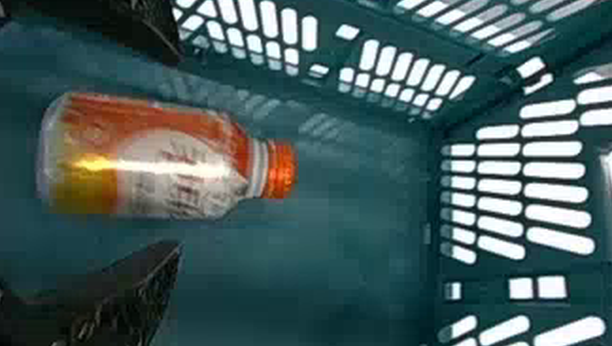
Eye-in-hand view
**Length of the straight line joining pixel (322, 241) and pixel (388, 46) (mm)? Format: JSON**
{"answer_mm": 149}

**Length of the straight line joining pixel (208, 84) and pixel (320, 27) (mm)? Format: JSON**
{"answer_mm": 104}

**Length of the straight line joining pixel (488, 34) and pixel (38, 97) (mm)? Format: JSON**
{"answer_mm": 291}

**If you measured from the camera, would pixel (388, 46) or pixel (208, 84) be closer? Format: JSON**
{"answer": "pixel (388, 46)"}

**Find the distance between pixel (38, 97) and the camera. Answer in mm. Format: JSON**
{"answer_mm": 277}

